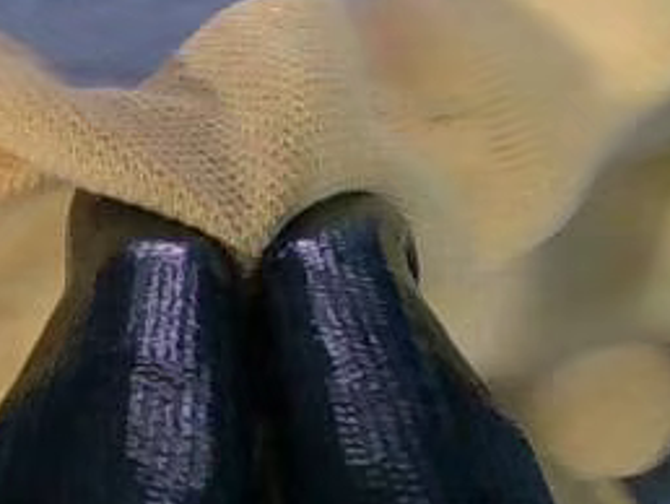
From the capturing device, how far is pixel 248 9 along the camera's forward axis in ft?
0.315

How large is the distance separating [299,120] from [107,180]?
0.66 inches

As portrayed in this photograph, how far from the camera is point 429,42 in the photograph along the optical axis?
0.459 feet

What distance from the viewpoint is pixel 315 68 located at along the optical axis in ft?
0.295

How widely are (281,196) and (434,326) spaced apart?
0.63 inches

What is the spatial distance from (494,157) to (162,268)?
2.86 inches

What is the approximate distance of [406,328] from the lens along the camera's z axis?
0.073m

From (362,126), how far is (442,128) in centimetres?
4.3

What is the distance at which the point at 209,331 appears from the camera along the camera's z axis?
70 mm

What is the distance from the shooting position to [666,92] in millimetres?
160

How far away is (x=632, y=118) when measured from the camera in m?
0.154

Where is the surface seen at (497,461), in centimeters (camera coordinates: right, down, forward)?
(0.9, 1.2, 6.7)

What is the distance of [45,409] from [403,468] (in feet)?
0.071

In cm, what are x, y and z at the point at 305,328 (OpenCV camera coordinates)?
(-0.2, 0.5, 7.3)

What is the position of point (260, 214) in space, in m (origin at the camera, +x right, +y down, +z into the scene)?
(-0.006, -0.003, 0.081)

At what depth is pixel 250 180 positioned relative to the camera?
0.082 metres

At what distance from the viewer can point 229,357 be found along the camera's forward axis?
2.78 inches

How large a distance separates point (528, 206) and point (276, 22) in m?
0.056
